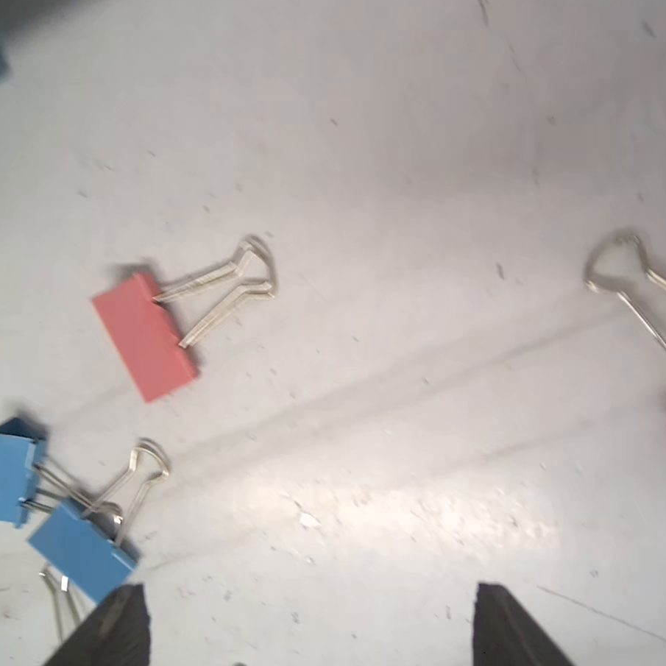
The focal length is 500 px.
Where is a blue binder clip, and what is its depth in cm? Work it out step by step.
Position in the image: (89, 555)
Endpoints: (62, 572), (168, 466)
Apparent span = √((168 − 62)² + (572 − 466)²) = 150 px
Real span ≈ 7.5 cm
Distance = focal length × real span / apparent span = 500 × 7.5 / 150 = 25.0 cm
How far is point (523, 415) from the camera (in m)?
0.183
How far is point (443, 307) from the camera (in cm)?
18.7
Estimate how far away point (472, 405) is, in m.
0.189
